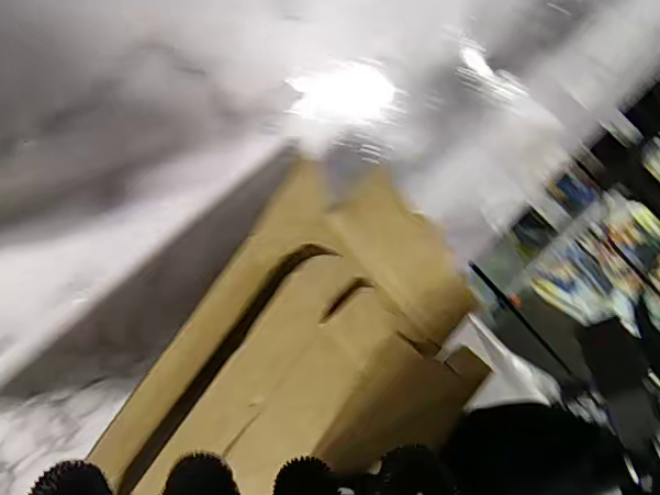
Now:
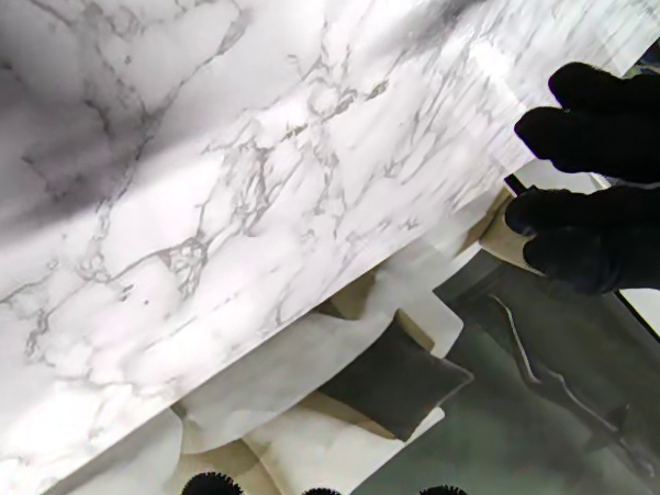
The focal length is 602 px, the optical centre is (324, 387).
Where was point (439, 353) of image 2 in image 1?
out of view
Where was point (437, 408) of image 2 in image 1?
out of view
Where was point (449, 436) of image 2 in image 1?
out of view
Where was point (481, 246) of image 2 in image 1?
hidden
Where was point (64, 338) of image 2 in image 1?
out of view
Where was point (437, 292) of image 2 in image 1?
hidden
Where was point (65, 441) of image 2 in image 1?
out of view
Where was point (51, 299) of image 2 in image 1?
out of view
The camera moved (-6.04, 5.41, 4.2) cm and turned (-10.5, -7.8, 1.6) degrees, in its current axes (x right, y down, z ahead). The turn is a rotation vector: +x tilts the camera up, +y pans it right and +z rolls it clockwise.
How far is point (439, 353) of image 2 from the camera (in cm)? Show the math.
Same point in image 1: out of view, so can't triangulate
Depth ≈ 101.2 cm
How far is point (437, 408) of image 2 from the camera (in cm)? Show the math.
Same point in image 1: out of view, so can't triangulate
Depth ≈ 92.7 cm
